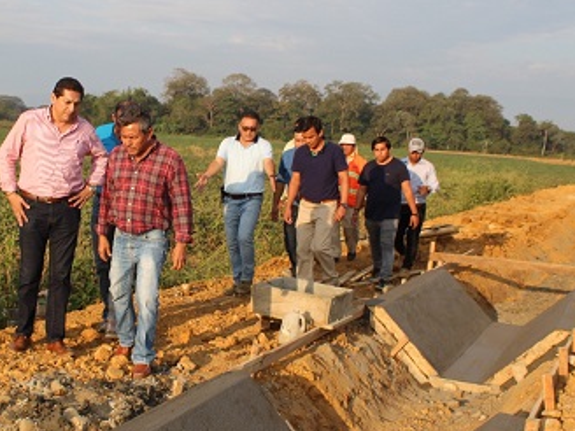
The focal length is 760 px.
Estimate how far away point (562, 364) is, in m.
5.426
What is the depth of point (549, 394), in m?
4.822
